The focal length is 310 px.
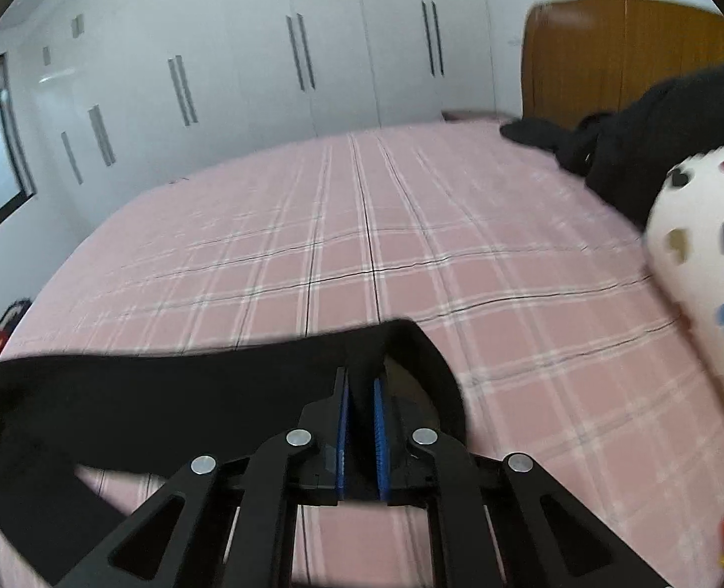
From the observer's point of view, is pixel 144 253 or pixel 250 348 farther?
pixel 144 253

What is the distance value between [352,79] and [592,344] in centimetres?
193.0

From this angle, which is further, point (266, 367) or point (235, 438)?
point (266, 367)

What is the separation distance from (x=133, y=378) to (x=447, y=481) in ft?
1.172

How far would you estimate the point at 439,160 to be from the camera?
0.686 meters

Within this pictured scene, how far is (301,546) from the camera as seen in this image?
0.542ft

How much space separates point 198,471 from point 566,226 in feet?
1.737

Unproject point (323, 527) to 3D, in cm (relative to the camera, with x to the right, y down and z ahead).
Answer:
(-2.8, 16.9, 17.6)

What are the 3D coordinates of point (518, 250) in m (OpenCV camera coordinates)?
(0.210, -0.060, 0.378)

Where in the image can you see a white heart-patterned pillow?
(709, 245)

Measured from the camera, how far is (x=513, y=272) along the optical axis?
1.139 feet

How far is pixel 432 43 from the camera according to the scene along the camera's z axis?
143.8 centimetres

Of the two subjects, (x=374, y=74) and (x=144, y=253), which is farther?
(x=374, y=74)

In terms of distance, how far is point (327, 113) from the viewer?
1.704 meters

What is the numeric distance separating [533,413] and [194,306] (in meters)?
0.424

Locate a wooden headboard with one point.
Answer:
[620,56]

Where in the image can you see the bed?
(411,245)

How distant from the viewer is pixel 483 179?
0.570m

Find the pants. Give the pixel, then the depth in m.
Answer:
(135, 394), 0.256 m

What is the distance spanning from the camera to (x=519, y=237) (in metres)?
0.399

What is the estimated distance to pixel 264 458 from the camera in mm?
71
